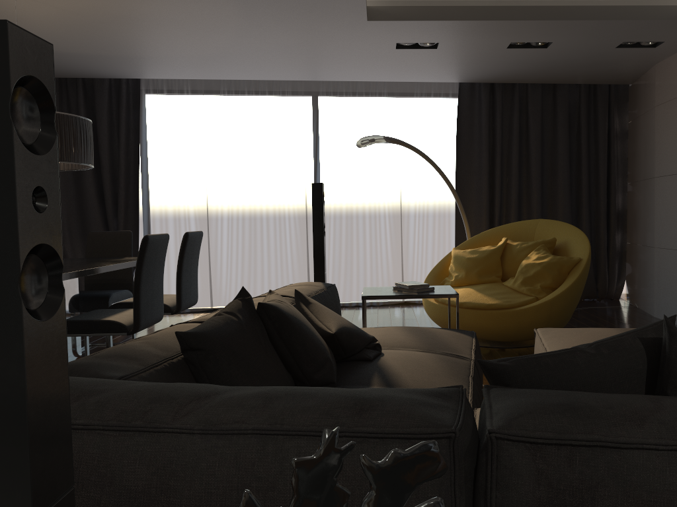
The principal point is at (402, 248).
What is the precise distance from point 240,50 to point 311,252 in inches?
97.4

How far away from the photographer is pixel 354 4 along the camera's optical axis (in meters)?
3.97

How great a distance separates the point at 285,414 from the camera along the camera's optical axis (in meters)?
1.08

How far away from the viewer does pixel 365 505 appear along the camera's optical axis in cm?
55

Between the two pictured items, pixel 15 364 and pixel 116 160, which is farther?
pixel 116 160

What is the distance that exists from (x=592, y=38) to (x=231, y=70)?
11.0ft

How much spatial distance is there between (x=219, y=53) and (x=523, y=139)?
3.44m

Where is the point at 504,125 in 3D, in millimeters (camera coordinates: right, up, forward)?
(1171, 1404, 6648)

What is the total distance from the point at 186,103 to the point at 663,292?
5.39 m

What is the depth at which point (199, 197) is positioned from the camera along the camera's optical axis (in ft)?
21.3

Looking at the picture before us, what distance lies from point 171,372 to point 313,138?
5318mm

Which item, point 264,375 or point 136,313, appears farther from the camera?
point 136,313

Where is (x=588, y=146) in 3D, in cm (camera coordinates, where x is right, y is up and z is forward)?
(216, 118, 675)

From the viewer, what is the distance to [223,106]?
6.46 m

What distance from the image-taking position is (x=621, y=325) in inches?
213

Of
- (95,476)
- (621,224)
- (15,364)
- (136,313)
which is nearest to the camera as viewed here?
(15,364)

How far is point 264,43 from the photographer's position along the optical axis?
190 inches

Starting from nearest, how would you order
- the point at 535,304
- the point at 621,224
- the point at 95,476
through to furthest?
the point at 95,476, the point at 535,304, the point at 621,224

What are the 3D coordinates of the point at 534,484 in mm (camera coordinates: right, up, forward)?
(216, -389, 955)

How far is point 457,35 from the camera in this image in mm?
4689

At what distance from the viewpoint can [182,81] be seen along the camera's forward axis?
6413 mm

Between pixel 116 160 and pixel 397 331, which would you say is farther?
pixel 116 160

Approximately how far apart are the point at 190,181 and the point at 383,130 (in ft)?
7.36
